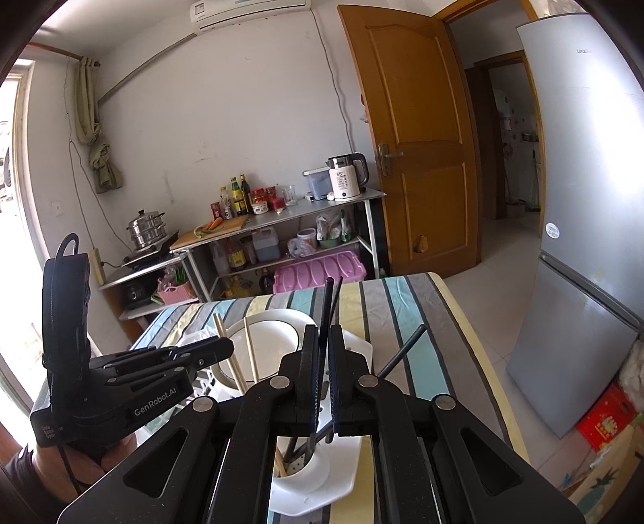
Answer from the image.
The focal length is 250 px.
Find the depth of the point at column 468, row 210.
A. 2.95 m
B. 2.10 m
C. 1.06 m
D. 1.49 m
D. 1.49 m
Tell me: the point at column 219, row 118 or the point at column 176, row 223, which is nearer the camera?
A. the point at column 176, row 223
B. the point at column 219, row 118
B. the point at column 219, row 118
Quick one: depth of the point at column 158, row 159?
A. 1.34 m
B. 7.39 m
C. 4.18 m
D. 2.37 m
A. 1.34 m
